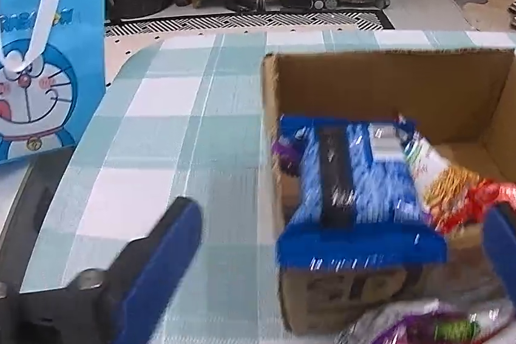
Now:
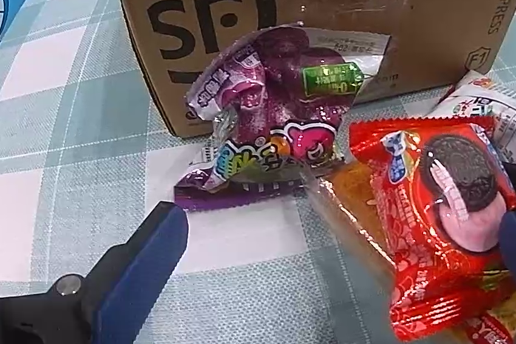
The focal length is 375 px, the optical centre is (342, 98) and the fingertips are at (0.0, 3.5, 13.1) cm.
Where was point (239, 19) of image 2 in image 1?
[388, 283]
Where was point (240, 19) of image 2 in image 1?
[389, 283]
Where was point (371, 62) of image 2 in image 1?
[488, 318]
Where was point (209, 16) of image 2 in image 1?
[363, 284]
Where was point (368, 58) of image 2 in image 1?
[487, 314]
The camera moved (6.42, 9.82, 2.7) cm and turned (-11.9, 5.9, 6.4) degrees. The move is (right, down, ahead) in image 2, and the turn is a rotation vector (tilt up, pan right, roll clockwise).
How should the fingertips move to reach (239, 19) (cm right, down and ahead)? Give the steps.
Same point in image 1: (388, 283)
Lens distortion: too large to triangulate
Depth by eye ≈ 17.7 cm
Right of the camera ≈ -5.1 cm
Down from the camera ≈ -3.9 cm
Offset = (right, down, depth) - fingertips = (-5.1, -3.9, 17.7) - (0.0, 3.5, 13.1) = (-5.1, -7.4, 4.6) cm
If I closed now, would that point be between the fingertips? no
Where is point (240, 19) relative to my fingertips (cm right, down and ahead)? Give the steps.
Same point in image 1: (389, 283)
Lens distortion: too large to triangulate
Depth by eye ≈ 17.8 cm
Right of the camera ≈ -5.0 cm
Down from the camera ≈ -3.9 cm
Offset = (right, down, depth) - fingertips = (-5.0, -3.9, 17.8) - (0.0, 3.5, 13.1) = (-5.0, -7.4, 4.7) cm
If I closed now, would that point be between the fingertips? no
